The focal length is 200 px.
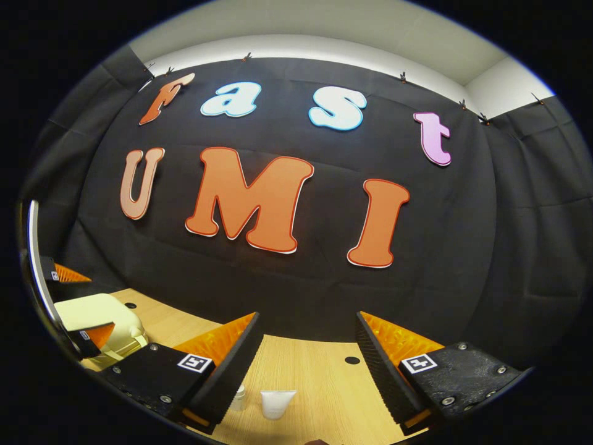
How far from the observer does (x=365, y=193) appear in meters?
0.530

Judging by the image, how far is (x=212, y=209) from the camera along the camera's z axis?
54.9 cm

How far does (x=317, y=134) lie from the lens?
53.2 centimetres

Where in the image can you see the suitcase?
(95, 312)

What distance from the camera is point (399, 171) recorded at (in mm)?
520

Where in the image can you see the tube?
(277,403)

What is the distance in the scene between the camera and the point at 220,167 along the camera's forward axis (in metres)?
0.544

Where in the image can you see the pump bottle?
(238, 398)

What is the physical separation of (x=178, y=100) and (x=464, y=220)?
1.206m

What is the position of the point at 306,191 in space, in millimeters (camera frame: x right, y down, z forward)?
(26, -97, 537)

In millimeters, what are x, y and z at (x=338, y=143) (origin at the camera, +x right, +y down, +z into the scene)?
(121, -263, 529)

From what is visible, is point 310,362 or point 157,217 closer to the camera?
point 310,362

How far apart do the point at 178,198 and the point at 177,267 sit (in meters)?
0.263

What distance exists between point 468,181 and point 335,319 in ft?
2.384

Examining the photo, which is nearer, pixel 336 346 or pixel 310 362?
pixel 310 362

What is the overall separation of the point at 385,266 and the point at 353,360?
366 millimetres

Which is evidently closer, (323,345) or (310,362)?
(310,362)

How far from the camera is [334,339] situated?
1.871 feet

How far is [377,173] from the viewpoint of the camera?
1.723ft

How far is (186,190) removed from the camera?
0.551 m
